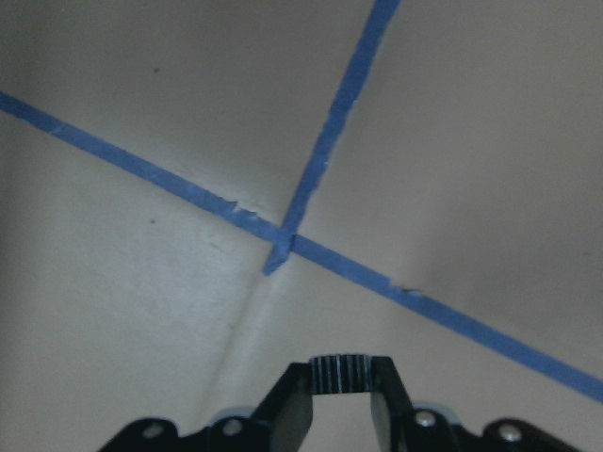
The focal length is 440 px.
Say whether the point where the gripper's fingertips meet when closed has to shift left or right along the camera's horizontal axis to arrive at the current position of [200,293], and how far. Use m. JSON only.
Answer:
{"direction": "left", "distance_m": 0.068}

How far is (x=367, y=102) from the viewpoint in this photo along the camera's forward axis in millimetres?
197

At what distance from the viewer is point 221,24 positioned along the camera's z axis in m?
0.207

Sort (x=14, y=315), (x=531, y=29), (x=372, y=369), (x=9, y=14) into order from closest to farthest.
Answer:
(x=372, y=369) < (x=531, y=29) < (x=9, y=14) < (x=14, y=315)

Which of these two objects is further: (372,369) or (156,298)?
(156,298)

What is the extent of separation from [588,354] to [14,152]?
0.314m

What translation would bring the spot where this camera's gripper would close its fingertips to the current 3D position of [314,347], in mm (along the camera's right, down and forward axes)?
(-6, 5, 67)

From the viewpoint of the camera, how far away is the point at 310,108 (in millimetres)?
204

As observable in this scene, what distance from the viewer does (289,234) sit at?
218 millimetres

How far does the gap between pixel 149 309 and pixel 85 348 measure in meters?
0.055

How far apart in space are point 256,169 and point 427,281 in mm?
98

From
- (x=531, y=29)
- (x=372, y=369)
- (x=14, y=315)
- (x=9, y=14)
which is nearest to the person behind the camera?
(x=372, y=369)

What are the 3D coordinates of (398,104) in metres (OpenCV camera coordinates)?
(0.042, -0.054, 0.195)

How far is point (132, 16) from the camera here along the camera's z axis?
0.712ft

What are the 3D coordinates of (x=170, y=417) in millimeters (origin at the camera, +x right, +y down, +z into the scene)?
(-78, 113, 258)

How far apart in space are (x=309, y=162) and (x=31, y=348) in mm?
215

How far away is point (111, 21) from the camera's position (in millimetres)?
220

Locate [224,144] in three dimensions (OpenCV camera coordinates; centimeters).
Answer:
(-3.9, -4.1, 21.8)

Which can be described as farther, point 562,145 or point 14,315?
point 14,315

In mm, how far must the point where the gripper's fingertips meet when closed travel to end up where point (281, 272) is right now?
75

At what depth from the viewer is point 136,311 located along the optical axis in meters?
0.249

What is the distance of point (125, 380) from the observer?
261mm

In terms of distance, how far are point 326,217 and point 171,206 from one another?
8.3cm

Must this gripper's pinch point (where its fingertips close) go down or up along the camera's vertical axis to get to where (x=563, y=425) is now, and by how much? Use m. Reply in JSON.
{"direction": "down", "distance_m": 0.035}

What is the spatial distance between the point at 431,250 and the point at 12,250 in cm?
24.2

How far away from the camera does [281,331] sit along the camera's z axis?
9.04 inches

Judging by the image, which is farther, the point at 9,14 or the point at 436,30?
the point at 9,14
